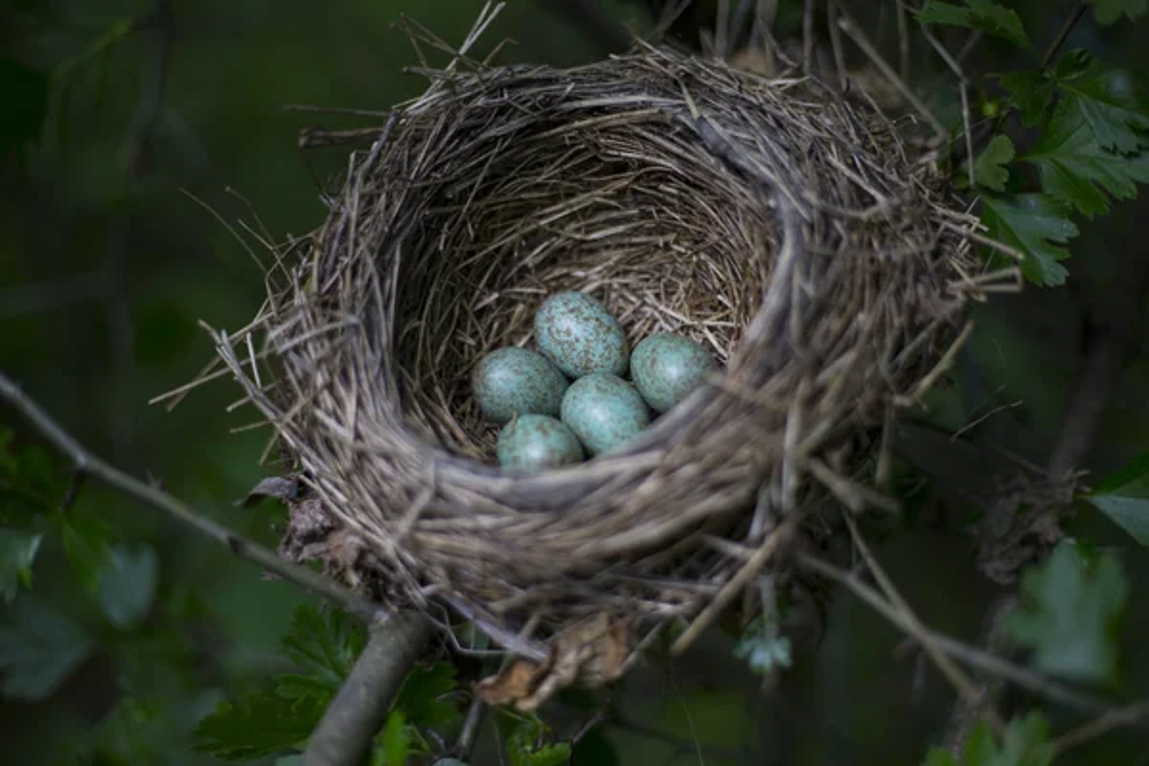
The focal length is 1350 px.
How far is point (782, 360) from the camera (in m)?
0.496
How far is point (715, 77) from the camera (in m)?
0.579
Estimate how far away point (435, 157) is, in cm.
58.8
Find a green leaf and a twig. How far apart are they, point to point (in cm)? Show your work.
Green leaf: at (1071, 613), depth: about 39.5 cm
Twig: at (964, 650), depth: about 40.6 cm
Gap in the image plane: about 3.1 cm
Depth gap = 40.6 - 39.5 = 1.1 cm
Straight-line distance = sqrt(gap in the image plane^2 + depth gap^2) = sqrt(3.1^2 + 1.1^2) = 3.3 cm
